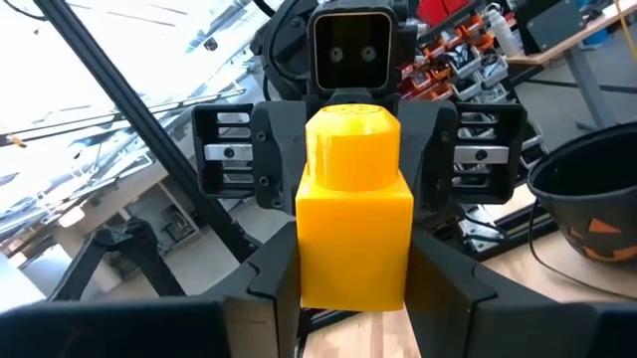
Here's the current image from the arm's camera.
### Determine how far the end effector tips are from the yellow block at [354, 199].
2.8 cm

